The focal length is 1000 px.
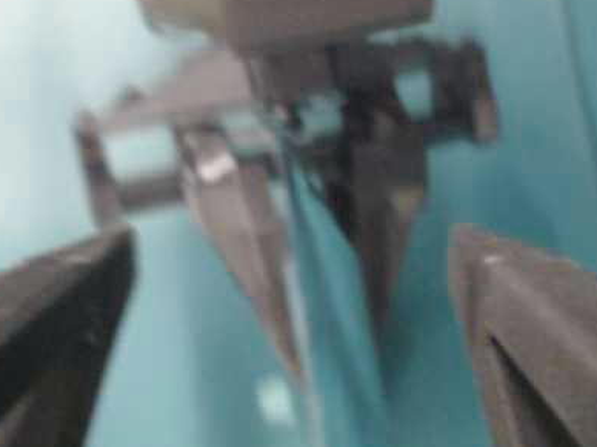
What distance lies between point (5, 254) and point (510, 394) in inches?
14.32

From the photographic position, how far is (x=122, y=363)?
440 mm

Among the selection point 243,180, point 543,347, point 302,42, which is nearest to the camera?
point 543,347

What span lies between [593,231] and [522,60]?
86 millimetres

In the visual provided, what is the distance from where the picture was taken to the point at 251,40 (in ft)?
0.93

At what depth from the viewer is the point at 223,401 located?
43.2 cm

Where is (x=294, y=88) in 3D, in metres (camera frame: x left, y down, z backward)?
(0.001, -0.045, -0.332)

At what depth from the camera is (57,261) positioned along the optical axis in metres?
0.13

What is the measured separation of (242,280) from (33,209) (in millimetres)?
140

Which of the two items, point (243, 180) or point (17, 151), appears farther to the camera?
point (17, 151)

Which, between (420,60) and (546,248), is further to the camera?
(546,248)

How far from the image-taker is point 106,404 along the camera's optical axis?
435 mm

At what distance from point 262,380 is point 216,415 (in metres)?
0.03

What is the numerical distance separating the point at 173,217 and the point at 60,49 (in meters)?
0.10

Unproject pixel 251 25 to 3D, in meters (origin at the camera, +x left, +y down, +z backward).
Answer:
(0.013, -0.056, -0.280)

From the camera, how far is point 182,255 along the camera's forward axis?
17.71 inches

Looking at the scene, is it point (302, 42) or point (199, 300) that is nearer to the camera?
point (302, 42)

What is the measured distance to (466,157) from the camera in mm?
454

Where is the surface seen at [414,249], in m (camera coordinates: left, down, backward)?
(-0.052, 0.012, -0.445)

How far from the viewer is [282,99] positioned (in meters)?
0.33

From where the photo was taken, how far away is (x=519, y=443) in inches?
4.85

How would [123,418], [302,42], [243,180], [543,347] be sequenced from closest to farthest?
[543,347], [302,42], [243,180], [123,418]
